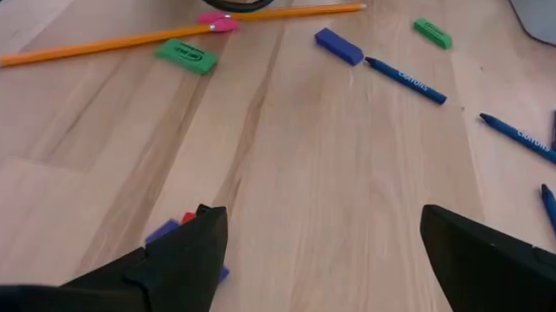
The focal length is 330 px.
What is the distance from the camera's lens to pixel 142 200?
0.20 meters

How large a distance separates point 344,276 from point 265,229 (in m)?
0.06

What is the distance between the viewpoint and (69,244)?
18.2 cm

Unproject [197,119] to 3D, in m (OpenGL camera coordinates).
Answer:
(-0.060, 0.027, -0.246)

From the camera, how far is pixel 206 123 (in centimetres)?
24.6

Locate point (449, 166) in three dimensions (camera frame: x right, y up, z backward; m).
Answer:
(0.143, -0.008, -0.263)

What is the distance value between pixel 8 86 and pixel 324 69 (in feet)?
0.80

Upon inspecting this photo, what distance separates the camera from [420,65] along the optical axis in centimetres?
33.5

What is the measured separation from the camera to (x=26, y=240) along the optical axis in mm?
180

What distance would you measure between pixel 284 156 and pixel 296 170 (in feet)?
0.05

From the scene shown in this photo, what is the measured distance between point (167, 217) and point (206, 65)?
133 millimetres

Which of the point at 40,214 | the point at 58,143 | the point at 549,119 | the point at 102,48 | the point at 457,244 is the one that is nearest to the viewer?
the point at 457,244

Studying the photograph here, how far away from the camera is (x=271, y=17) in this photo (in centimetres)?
33.3

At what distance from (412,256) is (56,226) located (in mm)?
219

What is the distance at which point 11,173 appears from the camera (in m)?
0.20

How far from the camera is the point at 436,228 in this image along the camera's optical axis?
0.309 ft

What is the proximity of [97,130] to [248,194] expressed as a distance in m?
0.11

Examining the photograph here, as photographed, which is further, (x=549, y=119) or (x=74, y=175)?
(x=549, y=119)

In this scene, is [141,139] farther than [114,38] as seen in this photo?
No

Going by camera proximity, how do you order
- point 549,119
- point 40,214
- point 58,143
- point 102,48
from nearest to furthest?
point 40,214
point 58,143
point 102,48
point 549,119

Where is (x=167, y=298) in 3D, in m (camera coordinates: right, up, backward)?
(-0.023, -0.029, -0.067)

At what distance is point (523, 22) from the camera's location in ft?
1.39

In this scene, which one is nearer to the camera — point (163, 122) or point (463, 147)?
point (163, 122)
